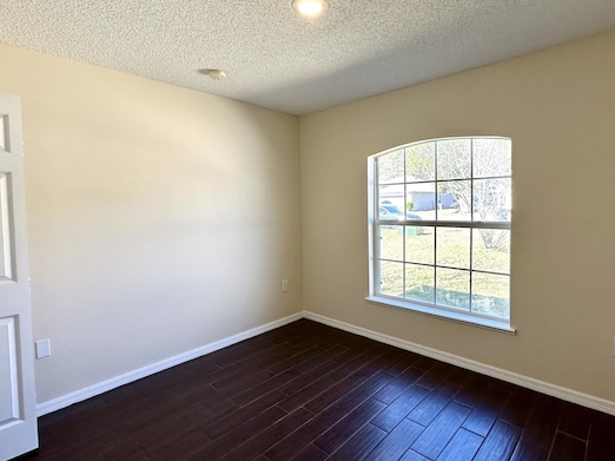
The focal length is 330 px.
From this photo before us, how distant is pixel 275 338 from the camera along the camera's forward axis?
3.48 m

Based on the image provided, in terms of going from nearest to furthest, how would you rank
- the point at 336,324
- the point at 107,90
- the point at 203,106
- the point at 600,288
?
the point at 600,288, the point at 107,90, the point at 203,106, the point at 336,324

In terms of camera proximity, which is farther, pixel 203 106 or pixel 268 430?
pixel 203 106

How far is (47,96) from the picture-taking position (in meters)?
2.29

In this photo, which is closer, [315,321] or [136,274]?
[136,274]

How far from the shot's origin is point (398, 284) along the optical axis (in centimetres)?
326

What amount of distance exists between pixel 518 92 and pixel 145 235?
10.2 feet

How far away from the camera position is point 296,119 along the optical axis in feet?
12.8

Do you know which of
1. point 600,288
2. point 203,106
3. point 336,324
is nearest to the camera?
point 600,288

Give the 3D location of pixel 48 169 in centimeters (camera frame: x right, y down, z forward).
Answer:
(-176, -43, 232)

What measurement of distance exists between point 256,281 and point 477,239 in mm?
2224

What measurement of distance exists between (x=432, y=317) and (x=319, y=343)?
1130mm

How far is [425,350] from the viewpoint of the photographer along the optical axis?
2963 mm

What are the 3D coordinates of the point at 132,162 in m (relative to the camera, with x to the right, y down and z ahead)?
(-1.40, -0.56, 2.69)

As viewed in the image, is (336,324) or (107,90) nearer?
(107,90)

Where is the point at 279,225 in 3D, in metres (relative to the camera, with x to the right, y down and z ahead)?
(-0.31, -0.06, 3.81)

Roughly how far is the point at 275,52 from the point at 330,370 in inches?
98.6

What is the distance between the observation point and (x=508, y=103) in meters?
2.34

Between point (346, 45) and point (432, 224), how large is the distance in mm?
1687

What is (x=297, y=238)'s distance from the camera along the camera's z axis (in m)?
4.00

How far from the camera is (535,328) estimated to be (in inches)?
92.1

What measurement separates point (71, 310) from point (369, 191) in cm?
267

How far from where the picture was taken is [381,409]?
2.24m
